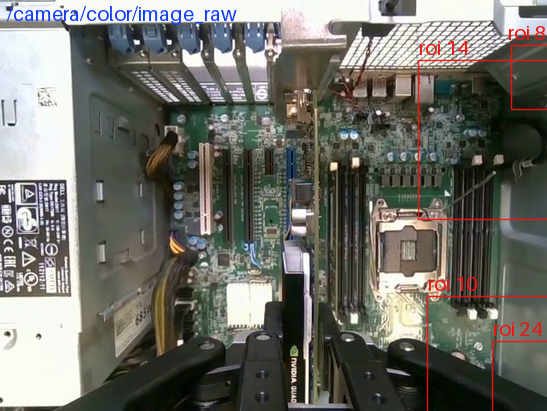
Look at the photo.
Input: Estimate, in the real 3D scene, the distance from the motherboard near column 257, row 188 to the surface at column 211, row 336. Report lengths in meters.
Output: About 0.155 meters
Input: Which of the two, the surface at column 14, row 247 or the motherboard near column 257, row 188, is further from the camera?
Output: The motherboard near column 257, row 188
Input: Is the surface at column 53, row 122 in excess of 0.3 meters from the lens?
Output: No
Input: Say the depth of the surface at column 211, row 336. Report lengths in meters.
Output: About 0.338 meters
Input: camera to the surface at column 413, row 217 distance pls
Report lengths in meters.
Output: About 0.327 meters
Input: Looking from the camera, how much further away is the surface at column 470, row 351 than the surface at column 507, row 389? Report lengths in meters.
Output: About 0.256 meters
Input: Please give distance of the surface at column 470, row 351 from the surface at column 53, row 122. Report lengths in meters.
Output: About 0.404 meters
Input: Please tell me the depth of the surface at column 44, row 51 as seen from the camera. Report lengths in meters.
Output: About 0.177 meters
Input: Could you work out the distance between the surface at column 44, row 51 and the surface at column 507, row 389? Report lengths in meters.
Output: About 0.239 meters
